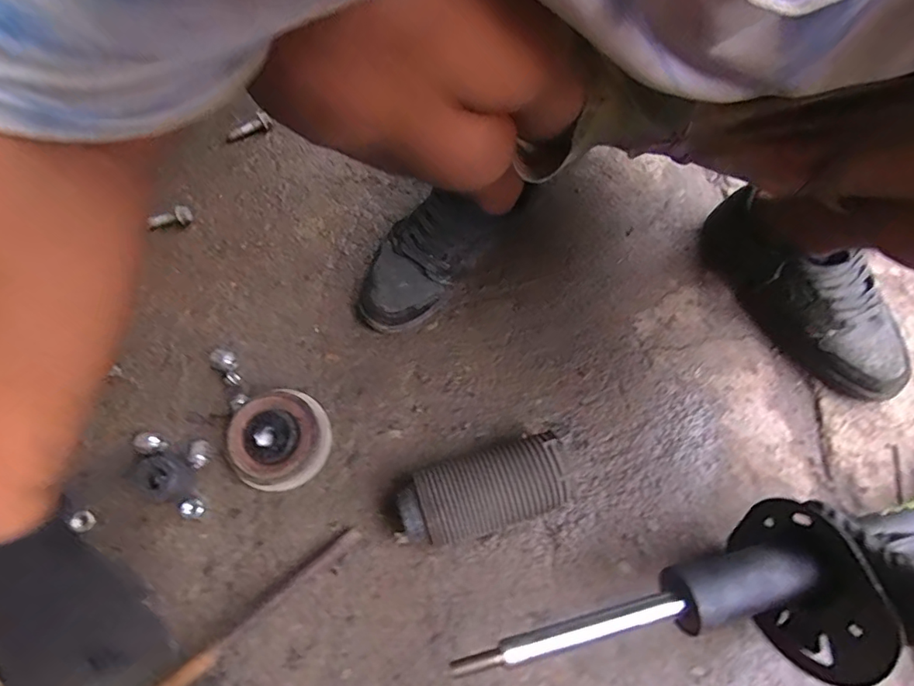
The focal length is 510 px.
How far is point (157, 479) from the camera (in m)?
0.474
